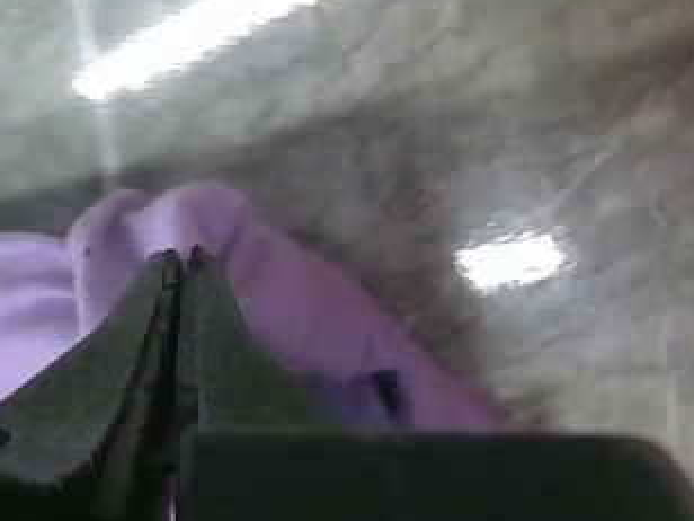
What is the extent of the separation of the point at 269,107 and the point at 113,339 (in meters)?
0.123

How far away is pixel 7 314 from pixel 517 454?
0.258 metres

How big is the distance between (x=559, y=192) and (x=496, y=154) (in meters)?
0.016

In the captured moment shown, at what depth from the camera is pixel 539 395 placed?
22.3cm

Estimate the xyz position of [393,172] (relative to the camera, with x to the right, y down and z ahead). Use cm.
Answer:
(1.0, -2.1, 21.3)

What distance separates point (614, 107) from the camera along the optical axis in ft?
0.627

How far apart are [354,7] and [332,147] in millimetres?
34

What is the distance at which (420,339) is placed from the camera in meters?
0.228

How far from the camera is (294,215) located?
22.6 cm

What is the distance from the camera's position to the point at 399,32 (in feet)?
0.652

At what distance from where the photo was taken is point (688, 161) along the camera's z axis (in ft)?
0.626

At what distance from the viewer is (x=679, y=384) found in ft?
0.691

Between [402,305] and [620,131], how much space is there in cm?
6.7

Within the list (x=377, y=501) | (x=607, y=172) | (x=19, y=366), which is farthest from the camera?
(x=19, y=366)

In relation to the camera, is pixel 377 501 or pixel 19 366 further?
pixel 19 366

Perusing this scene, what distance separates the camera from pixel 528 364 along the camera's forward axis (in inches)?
8.68

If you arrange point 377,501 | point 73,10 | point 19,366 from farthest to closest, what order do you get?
1. point 19,366
2. point 73,10
3. point 377,501

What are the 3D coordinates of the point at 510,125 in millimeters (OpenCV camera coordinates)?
(35, -30, 199)

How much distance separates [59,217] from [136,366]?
0.557 feet

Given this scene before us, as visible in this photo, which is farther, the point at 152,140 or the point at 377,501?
the point at 152,140

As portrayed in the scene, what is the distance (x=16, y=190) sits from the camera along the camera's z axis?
0.253m

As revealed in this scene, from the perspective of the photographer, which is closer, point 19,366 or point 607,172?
point 607,172

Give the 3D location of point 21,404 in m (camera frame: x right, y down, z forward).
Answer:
(-0.031, 0.014, 0.083)
